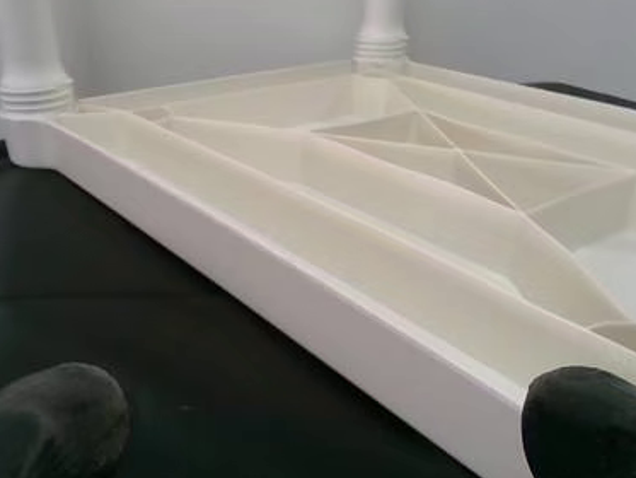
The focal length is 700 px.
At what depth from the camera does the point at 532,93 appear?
54.8cm

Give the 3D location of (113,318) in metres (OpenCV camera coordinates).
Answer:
(-0.101, 0.039, 0.338)

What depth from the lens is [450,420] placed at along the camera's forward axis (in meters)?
0.228

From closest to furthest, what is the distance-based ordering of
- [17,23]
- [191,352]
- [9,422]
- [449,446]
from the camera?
[9,422] < [449,446] < [191,352] < [17,23]

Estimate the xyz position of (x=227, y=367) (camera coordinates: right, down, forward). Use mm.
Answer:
(-39, 56, 300)

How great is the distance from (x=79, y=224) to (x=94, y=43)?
0.247m

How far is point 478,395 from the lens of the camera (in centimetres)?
21.5

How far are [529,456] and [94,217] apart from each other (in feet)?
1.284

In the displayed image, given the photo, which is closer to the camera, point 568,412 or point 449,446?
point 568,412

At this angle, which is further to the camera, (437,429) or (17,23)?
(17,23)

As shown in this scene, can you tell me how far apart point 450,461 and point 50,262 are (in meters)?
0.255

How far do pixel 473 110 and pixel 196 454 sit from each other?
40.4cm

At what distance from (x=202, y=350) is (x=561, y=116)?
0.334 m

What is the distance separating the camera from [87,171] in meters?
0.454

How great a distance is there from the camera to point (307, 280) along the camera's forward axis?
275 millimetres

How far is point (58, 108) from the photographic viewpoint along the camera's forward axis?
0.490 meters

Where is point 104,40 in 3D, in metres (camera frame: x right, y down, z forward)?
(-0.188, -0.174, 0.621)

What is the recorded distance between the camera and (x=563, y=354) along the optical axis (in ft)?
0.782

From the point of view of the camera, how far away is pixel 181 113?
1.721 feet

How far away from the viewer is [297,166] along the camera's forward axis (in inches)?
17.98

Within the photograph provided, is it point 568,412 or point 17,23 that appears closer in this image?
point 568,412

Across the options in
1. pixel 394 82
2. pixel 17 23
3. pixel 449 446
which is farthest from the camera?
pixel 394 82

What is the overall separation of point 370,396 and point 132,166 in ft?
0.698
